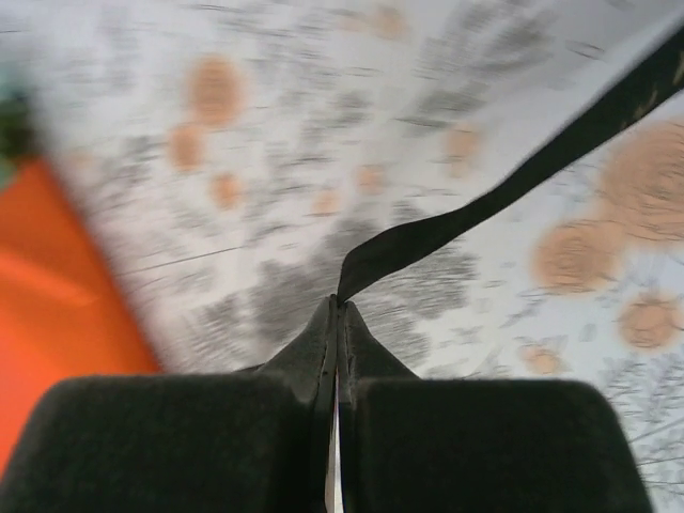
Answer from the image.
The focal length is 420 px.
* **range to the point at x=635, y=353 (cm):** 17
* **sensor-to-point at x=524, y=182 distance (cm):** 18
* **the point at x=484, y=257 depth value (cm):** 19
* **the point at x=172, y=29 distance to camera (cm):** 24
* **distance from camera to the point at x=428, y=20 (cm):** 18
* **measured depth of the point at x=636, y=51 (cm):** 15
* **d(the point at x=636, y=51, the point at x=484, y=257) (cm):** 9
